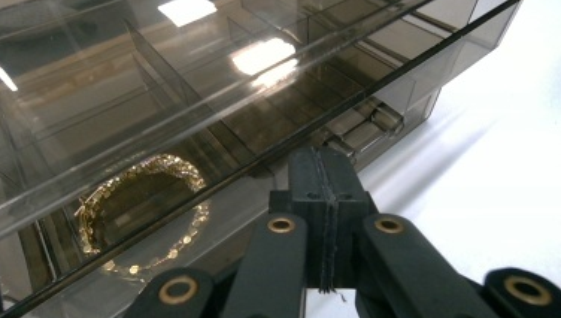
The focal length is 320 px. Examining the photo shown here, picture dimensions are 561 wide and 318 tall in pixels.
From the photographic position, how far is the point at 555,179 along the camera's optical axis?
20.4 centimetres

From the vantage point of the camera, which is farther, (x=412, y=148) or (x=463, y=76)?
(x=463, y=76)

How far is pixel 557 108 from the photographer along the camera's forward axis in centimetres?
24.4

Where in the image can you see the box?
(188, 72)

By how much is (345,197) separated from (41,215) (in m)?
0.071

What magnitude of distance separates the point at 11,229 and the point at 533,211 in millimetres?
241

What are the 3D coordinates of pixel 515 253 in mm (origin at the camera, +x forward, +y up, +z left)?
(176, -51, -128)

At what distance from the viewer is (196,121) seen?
0.101 metres

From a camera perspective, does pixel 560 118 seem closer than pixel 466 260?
No

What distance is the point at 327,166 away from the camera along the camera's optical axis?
0.098 meters

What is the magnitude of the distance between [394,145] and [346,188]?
155 millimetres

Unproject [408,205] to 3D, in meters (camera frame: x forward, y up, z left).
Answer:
(0.196, -0.028, -0.077)

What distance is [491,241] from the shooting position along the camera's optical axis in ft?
0.592

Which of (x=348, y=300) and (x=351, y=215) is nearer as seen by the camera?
(x=351, y=215)

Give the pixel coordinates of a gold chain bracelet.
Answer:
(143, 215)

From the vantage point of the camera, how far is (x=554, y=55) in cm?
28.5

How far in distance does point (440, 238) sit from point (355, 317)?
0.221ft

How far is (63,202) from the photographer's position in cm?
7.5

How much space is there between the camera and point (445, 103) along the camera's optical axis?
250mm

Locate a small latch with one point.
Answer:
[373,118]
